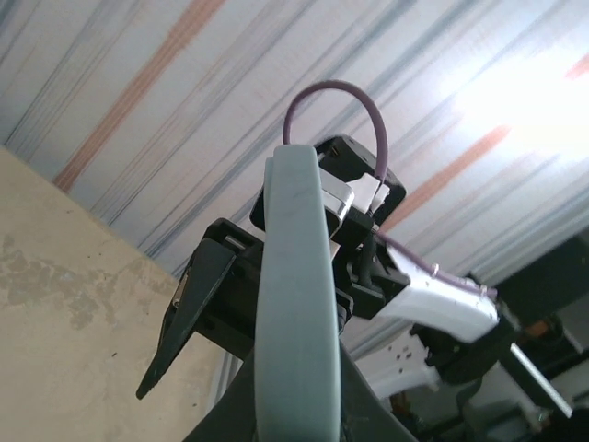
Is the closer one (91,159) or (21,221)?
(21,221)

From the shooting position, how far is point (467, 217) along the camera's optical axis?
0.757 metres

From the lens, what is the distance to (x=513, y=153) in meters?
0.698

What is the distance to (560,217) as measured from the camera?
0.761m

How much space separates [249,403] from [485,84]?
2.421 ft

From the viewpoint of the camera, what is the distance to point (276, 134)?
2.229 ft

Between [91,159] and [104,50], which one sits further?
[91,159]

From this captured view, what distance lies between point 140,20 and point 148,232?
1.313 ft

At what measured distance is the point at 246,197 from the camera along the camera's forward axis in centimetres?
73.1

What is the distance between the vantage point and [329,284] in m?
0.067

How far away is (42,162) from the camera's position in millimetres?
693

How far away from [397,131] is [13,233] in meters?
0.657

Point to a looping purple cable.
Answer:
(333, 85)

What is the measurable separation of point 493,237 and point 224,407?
33.44 inches

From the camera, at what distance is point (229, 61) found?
62.4 cm

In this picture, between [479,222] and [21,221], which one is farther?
[479,222]

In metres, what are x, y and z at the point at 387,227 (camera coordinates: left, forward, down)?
(-0.207, 0.764, 0.020)

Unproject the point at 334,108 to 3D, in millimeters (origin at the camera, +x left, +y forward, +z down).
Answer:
(-80, 660, -203)
